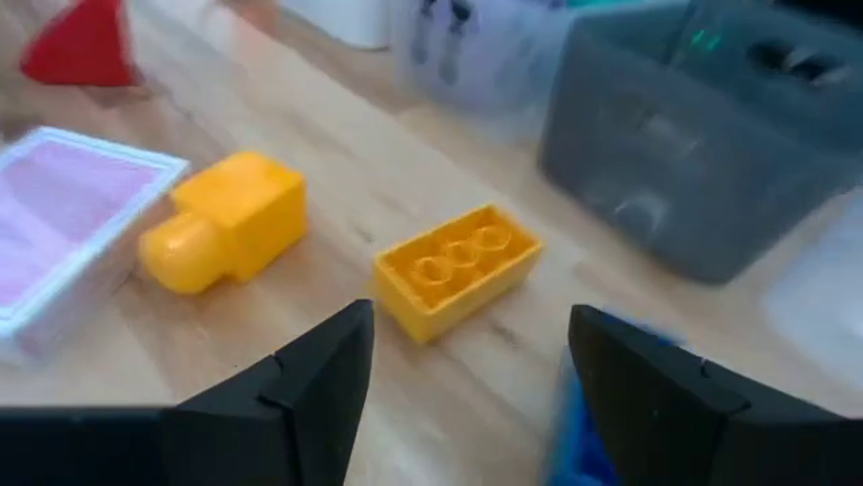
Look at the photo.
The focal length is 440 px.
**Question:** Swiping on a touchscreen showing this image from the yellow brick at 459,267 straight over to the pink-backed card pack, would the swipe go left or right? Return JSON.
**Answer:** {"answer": "left"}

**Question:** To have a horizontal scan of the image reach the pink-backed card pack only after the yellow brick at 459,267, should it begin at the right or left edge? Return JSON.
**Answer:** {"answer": "right"}

